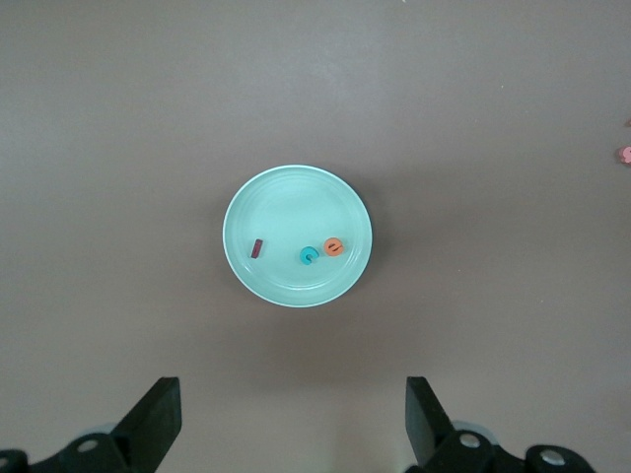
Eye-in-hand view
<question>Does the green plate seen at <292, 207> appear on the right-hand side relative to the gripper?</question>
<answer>nope</answer>
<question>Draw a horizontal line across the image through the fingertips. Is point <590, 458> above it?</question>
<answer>nope</answer>
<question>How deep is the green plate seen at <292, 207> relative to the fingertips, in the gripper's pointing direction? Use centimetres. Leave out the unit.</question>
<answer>35.6</answer>
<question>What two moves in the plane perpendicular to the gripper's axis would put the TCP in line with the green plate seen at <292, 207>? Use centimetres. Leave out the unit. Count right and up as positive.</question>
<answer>(-2.5, 7.6)</answer>
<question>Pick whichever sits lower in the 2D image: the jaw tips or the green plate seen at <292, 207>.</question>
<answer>the jaw tips</answer>
